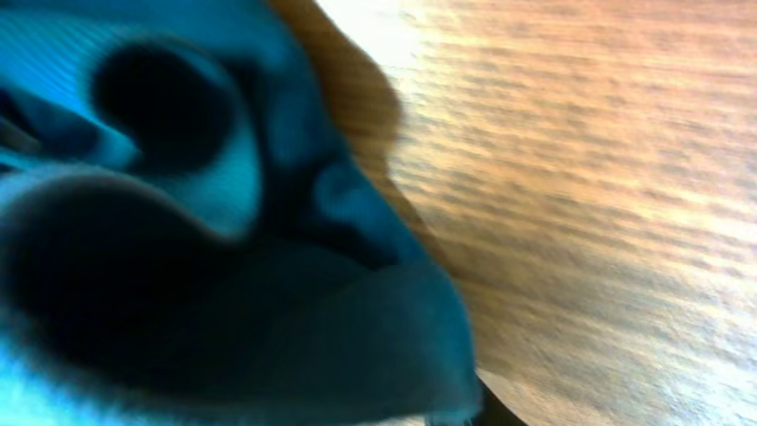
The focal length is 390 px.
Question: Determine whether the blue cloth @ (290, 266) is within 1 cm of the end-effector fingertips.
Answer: nope

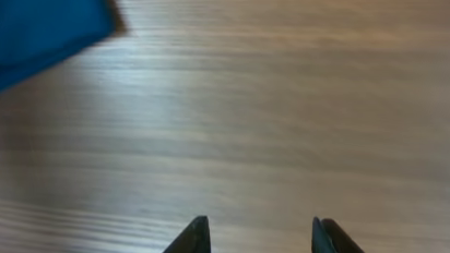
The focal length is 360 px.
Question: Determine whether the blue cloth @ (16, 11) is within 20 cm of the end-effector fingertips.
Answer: nope

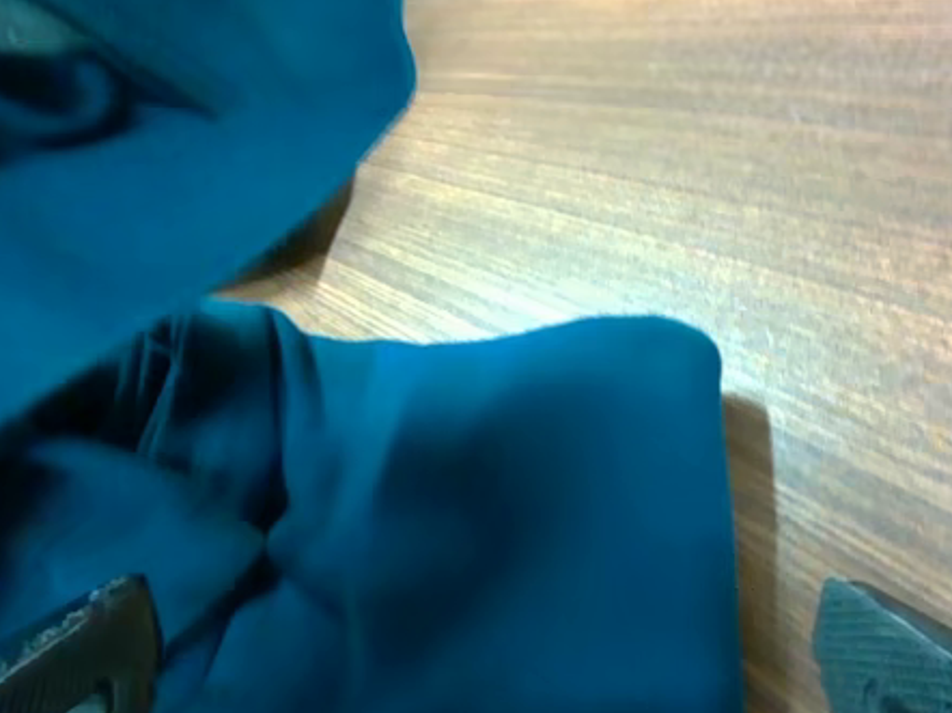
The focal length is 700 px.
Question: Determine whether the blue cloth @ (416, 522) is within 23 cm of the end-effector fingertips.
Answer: yep

